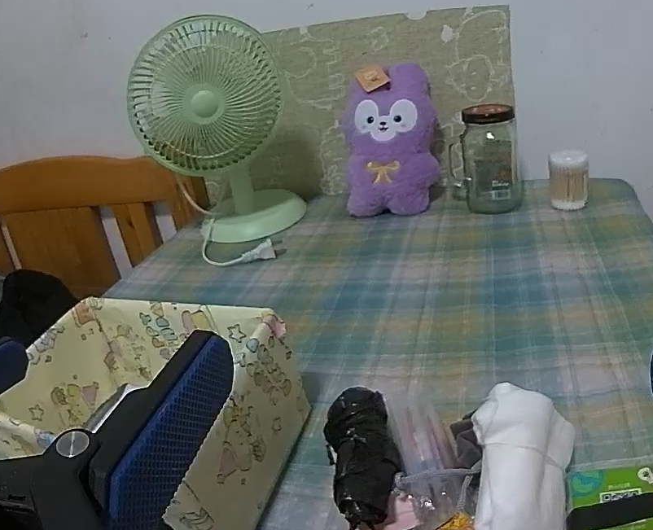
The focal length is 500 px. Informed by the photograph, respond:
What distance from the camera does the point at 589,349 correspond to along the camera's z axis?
1.234 feet

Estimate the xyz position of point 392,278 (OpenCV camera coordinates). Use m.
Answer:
(0.074, 0.015, 0.562)

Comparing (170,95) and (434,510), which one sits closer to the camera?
(434,510)

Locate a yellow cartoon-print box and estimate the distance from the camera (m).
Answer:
(258, 427), 0.309 m

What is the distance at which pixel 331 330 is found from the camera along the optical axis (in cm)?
49.3

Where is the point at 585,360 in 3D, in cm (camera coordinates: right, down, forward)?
(20.6, 8.4, 36.8)

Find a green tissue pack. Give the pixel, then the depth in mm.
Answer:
(618, 524), 211 mm

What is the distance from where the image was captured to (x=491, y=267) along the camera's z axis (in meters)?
0.536

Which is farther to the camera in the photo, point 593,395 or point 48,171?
point 48,171

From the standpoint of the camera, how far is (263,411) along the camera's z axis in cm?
31.7

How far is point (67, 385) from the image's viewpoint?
0.378 m

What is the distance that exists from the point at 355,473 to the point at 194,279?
432 millimetres

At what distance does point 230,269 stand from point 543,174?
1.626 feet

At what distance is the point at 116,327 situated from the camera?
1.354 ft

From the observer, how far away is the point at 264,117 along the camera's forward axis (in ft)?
2.143

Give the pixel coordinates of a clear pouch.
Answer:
(427, 447)

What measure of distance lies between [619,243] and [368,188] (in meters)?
0.353

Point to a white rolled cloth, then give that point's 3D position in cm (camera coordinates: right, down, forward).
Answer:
[524,471], at (9.1, 10.5, 21.9)

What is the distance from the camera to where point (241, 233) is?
74.4 centimetres

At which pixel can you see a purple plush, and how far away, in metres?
(390,142), 0.682 metres

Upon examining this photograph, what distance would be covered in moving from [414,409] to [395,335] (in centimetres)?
13.5

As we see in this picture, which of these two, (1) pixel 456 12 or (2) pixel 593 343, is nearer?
(2) pixel 593 343

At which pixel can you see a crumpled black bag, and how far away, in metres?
[361,455], 0.283 metres
